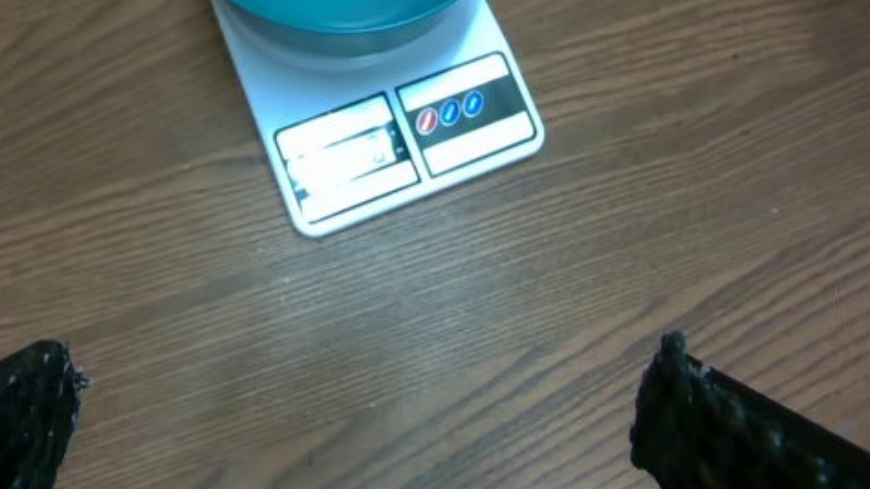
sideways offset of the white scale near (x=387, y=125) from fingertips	12mm right
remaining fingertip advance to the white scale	239mm
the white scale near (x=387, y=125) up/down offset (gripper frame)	54mm down
